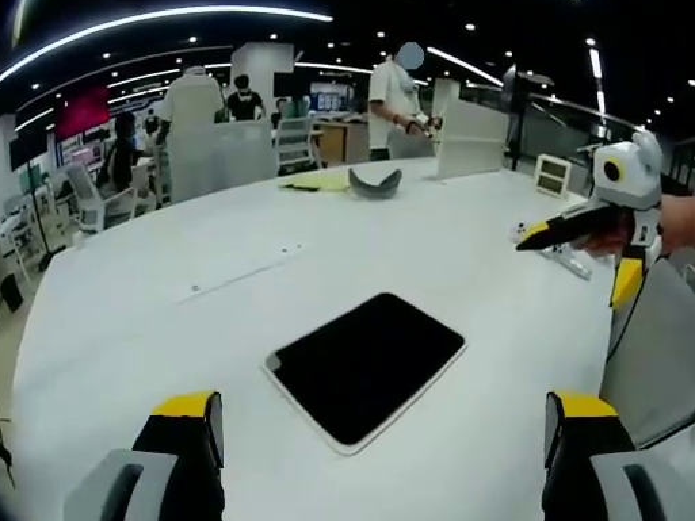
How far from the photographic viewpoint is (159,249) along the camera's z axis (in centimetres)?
59.0

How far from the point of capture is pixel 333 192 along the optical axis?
3.037ft

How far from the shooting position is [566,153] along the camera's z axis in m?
4.549

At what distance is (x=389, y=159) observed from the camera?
1.595 m

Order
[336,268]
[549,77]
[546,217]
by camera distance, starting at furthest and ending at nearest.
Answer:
[549,77]
[546,217]
[336,268]

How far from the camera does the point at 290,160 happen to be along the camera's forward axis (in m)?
2.942

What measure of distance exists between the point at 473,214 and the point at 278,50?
6008 millimetres

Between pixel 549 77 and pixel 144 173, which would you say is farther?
pixel 549 77

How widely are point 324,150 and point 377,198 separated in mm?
4098

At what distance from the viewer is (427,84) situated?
221.00 inches

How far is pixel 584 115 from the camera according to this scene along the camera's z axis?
4.014 m

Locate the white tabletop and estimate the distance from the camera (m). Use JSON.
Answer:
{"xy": [469, 264], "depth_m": 0.540}

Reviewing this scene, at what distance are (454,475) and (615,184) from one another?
0.359 m

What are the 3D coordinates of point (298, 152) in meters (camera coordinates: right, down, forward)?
(-0.551, -1.185, 2.965)

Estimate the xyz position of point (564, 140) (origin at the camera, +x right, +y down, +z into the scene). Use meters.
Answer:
(4.616, -2.721, 4.509)

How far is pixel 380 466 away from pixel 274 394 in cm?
14.1

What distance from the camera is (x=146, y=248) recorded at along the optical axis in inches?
23.50

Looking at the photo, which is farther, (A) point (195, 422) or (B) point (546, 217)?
(B) point (546, 217)
